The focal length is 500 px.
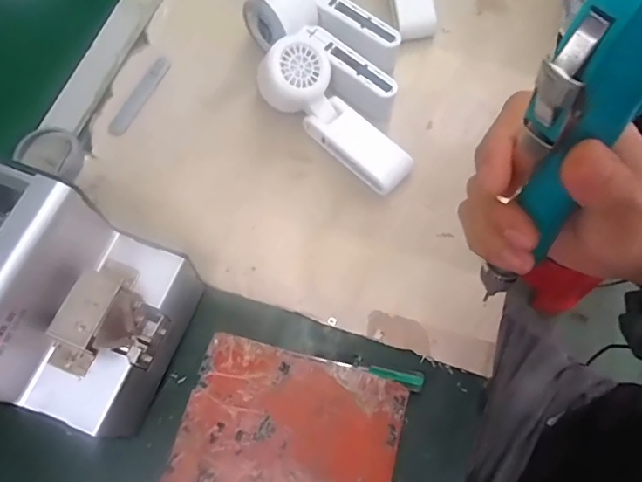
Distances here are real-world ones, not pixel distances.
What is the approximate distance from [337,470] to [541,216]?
0.681 feet

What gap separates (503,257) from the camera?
0.256 m

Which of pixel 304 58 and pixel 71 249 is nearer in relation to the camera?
pixel 71 249

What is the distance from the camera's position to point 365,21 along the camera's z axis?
46.6cm

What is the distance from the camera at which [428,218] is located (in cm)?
43.7

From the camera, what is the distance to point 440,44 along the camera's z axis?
1.642ft

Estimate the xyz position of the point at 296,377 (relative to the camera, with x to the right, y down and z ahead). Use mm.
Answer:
(-17, 95, 345)

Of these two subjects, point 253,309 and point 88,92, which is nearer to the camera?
point 253,309

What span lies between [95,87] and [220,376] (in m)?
0.310

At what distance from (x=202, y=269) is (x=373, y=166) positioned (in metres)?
0.167

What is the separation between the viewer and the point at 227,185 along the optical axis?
441 mm

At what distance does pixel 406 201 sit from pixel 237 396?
0.219 m

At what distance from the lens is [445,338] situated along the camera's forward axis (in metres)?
0.396

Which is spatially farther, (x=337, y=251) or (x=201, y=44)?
(x=201, y=44)

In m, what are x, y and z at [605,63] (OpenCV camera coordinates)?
(0.100, -0.063, 0.175)

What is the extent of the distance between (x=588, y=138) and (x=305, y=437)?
24.8 cm

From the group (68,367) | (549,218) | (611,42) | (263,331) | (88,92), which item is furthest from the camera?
(88,92)

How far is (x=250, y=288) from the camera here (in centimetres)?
40.7

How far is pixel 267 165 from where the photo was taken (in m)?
0.451

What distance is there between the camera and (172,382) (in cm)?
37.9

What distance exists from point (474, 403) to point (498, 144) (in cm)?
23.0

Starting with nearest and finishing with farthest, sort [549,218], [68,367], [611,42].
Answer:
1. [611,42]
2. [549,218]
3. [68,367]

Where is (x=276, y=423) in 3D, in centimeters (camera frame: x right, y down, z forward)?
(-3.0, 12.3, 33.5)
